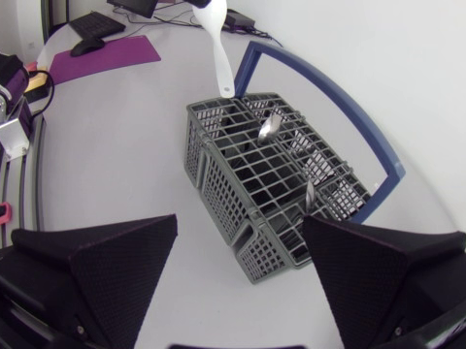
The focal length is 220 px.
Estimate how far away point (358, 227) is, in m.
0.067
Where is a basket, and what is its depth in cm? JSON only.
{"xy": [249, 177], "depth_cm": 20.7}
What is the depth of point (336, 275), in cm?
6.8
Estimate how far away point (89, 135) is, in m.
0.332
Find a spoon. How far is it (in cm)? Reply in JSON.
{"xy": [209, 15], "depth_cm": 14.3}
